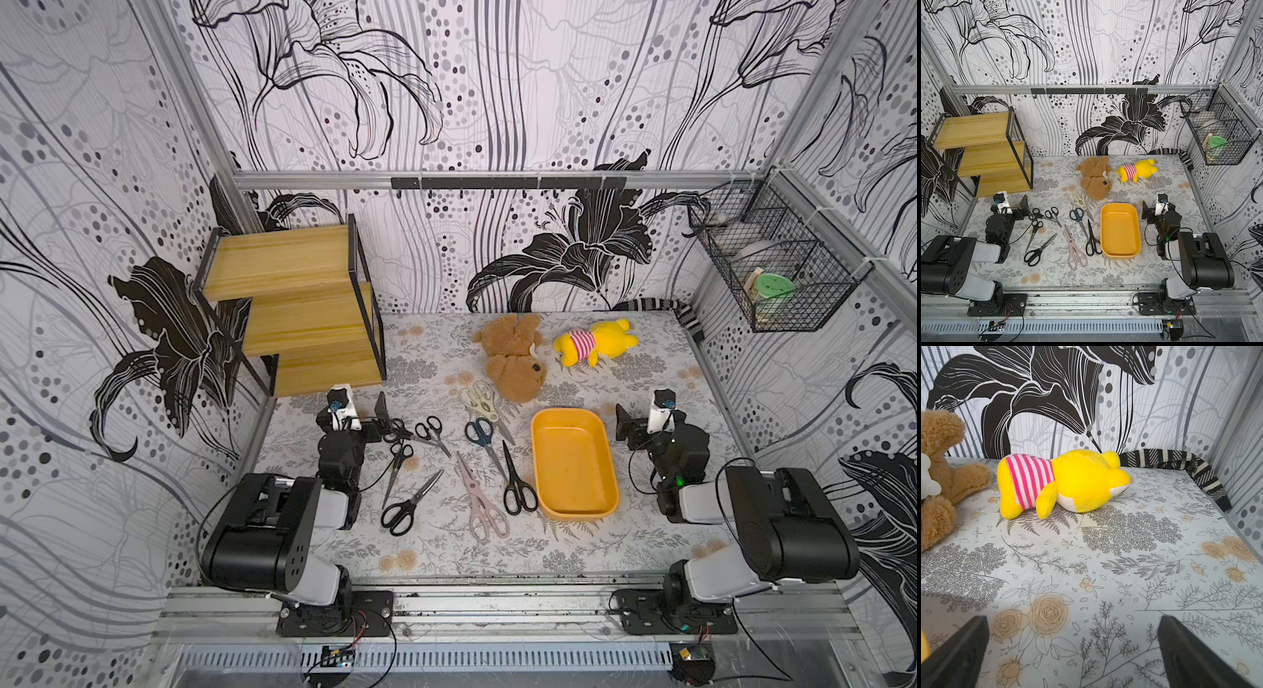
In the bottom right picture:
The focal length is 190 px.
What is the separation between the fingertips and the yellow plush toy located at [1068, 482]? Around 8.0 in to the yellow plush toy located at [1068, 482].
